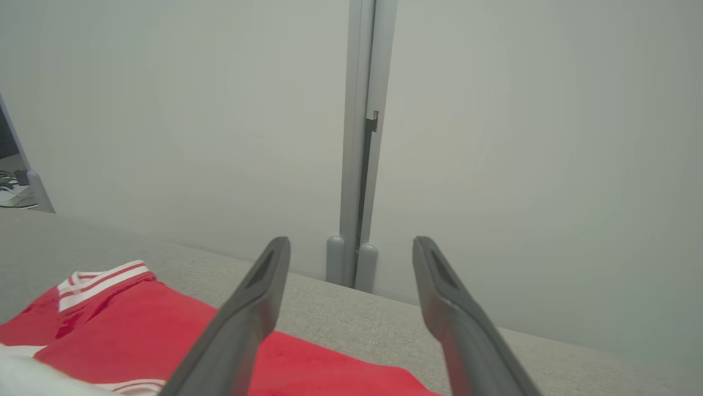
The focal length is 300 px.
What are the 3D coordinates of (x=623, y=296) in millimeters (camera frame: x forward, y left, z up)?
(499, -459, -165)

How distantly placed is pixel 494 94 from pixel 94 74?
2.604ft

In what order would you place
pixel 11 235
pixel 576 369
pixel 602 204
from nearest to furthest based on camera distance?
1. pixel 576 369
2. pixel 11 235
3. pixel 602 204

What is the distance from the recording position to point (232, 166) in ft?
2.11

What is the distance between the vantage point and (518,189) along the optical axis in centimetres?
49.4

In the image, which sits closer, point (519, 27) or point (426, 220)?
point (519, 27)

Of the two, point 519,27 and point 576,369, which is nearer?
point 576,369

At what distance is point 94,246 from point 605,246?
2.408 feet

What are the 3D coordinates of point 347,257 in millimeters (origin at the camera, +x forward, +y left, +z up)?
(659, 10, -131)

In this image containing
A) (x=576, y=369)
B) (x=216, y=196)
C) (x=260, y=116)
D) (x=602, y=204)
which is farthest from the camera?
(x=216, y=196)

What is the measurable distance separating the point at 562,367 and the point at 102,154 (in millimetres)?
974

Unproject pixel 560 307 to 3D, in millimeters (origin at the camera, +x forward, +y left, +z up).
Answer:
(544, -381, -199)

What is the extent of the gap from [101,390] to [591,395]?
1.142 feet

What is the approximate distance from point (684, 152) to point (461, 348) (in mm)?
549

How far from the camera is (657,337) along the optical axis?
503 millimetres

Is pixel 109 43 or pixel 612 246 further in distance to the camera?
pixel 109 43

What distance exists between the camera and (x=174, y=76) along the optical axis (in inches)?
23.45

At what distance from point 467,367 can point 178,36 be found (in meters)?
0.69

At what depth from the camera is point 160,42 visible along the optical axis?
575 mm

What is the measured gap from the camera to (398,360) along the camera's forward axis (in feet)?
0.81

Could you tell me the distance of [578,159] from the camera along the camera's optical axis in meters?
0.45

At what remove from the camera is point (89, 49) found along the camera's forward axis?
622 mm

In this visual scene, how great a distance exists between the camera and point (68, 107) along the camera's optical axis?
2.318 feet
